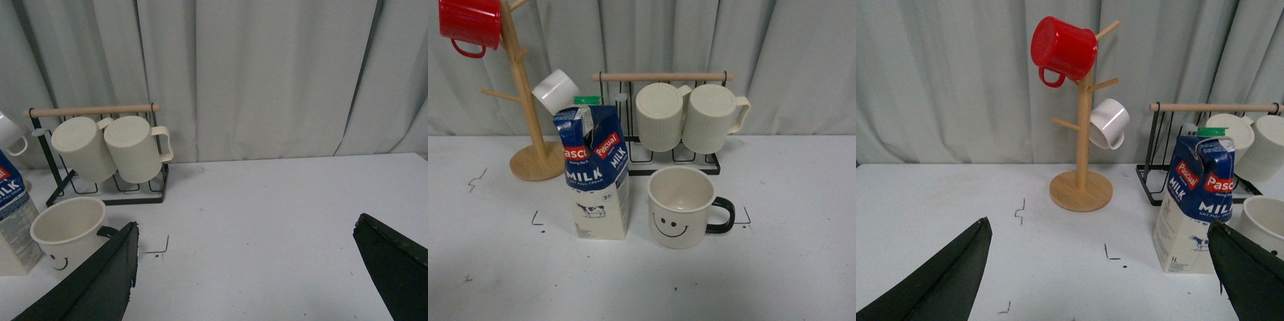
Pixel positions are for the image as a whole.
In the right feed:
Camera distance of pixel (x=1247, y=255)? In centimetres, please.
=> Around 7.9 centimetres.
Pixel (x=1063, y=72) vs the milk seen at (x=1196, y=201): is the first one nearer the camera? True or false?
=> False
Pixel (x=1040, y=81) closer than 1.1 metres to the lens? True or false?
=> True
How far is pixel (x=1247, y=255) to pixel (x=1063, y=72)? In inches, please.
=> Straight line: 13.3 inches.
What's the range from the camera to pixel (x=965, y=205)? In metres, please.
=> I'd estimate 0.495 metres.
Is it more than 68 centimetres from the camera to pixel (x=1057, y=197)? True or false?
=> False
